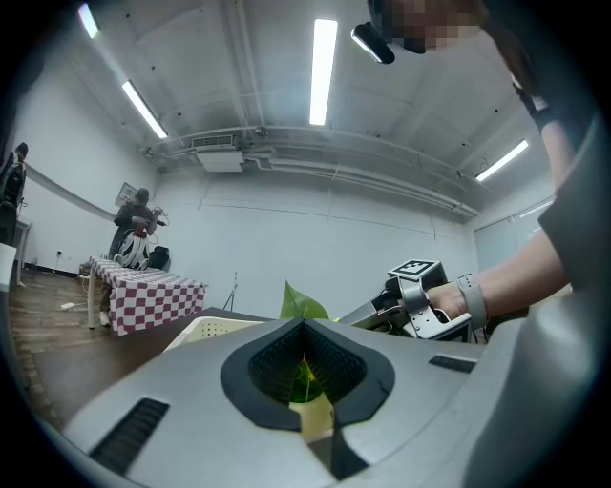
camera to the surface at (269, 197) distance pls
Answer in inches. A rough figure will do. The camera is 100 in from the surface at (269, 197).
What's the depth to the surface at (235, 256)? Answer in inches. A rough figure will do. Approximately 89 in.
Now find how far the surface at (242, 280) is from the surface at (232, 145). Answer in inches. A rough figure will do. Straight line: 87 in.
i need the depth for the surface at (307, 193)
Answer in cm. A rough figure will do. Somewhere near 260 cm.
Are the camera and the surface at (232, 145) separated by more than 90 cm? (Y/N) Y
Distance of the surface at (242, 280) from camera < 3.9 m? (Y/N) Y
